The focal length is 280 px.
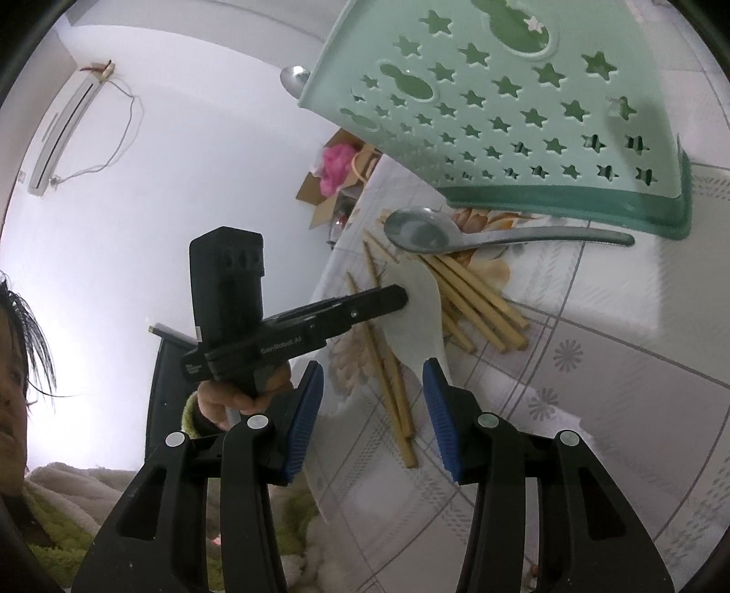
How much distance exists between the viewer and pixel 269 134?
123.0 cm

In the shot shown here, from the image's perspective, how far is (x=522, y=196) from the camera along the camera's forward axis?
12.8 cm

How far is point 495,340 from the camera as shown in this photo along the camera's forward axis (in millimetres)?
121

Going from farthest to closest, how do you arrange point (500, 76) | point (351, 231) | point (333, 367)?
point (351, 231) > point (333, 367) > point (500, 76)

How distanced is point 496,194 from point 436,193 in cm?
7.8

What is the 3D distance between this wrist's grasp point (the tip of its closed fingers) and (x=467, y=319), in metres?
0.06

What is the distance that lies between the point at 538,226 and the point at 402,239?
0.09 metres

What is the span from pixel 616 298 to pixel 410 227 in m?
0.13

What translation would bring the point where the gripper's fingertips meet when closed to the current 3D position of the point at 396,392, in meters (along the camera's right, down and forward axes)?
(0.012, 0.021, 0.036)

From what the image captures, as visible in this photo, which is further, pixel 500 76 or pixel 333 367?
pixel 333 367

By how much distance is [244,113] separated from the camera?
1.12 metres

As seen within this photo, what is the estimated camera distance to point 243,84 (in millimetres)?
912

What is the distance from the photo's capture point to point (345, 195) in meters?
1.12

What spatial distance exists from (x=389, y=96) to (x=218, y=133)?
153.2 centimetres

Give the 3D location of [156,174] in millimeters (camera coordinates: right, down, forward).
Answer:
(-1168, -664, 1049)

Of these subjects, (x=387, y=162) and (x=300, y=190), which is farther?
(x=300, y=190)

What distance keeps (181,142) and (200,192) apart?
12.99 inches

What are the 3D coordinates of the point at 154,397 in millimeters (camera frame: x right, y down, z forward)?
(-1258, 562, 1166)

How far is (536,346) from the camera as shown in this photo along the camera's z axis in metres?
0.10

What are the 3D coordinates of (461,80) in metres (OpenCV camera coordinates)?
(0.031, -0.078, 0.075)

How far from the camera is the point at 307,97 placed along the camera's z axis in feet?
0.43

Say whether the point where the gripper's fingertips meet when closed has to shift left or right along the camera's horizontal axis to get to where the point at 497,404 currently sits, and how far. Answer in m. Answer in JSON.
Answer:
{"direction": "right", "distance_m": 0.052}

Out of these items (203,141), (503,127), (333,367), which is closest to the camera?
(503,127)

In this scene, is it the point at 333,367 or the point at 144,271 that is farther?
the point at 144,271

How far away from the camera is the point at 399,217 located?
183 millimetres

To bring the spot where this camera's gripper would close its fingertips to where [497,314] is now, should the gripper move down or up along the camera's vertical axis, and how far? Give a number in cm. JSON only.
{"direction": "up", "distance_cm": 2.9}

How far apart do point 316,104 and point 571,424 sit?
0.667 ft
